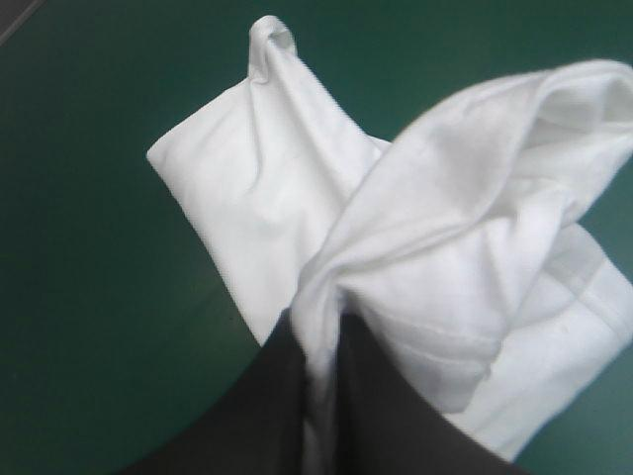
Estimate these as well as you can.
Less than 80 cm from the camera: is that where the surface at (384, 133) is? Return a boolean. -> True
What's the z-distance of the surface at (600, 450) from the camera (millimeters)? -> Approx. 243 mm.
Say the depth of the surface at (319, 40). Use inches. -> Approx. 16.3 in.
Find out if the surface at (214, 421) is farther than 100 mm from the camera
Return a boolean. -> False
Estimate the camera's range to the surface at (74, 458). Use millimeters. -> Approx. 350 mm.
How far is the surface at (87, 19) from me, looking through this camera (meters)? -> Approx. 0.539 m.
